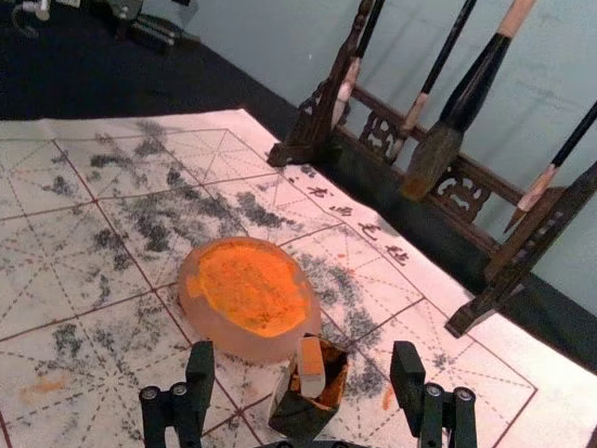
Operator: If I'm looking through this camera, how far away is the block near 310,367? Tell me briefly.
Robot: I'd say 18.5 centimeters.
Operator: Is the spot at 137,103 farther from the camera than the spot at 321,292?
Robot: Yes.
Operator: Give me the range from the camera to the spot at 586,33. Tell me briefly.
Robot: Around 38.6 centimeters.
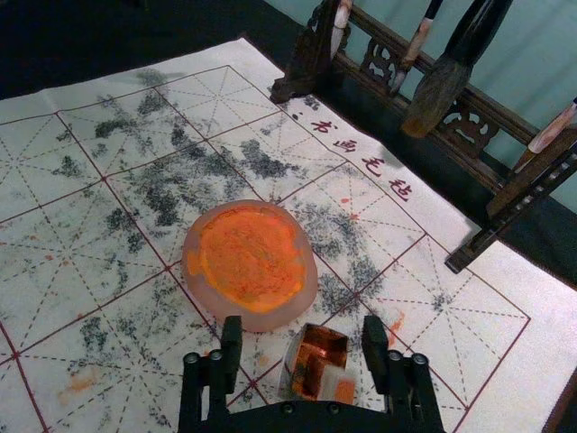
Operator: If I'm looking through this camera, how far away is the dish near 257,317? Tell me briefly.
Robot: I'd say 22.6 centimeters.
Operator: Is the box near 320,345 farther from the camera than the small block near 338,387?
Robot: Yes.
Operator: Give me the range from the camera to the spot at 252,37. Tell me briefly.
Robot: Around 47.4 centimeters.
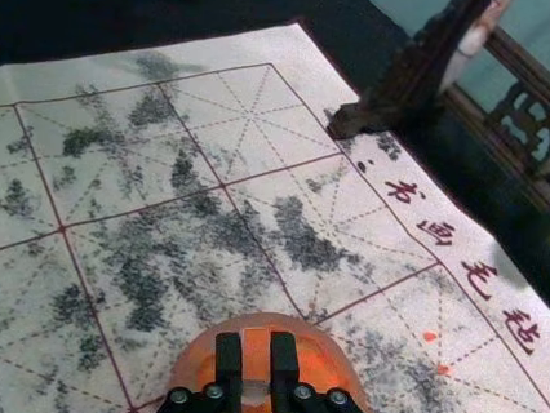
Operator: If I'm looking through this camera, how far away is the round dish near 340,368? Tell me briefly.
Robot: I'd say 23.9 centimeters.
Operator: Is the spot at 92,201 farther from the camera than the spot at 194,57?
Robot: No.
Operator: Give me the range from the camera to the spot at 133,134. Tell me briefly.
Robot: Around 31.5 centimeters.
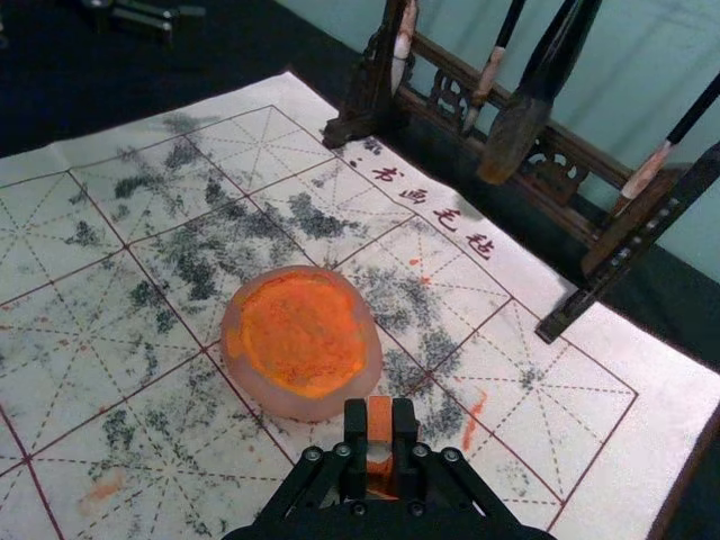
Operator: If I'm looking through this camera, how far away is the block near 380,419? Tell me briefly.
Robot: I'd say 15.2 centimeters.
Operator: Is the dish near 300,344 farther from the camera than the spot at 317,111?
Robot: No.
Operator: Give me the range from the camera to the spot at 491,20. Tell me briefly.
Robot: Around 41.3 centimeters.
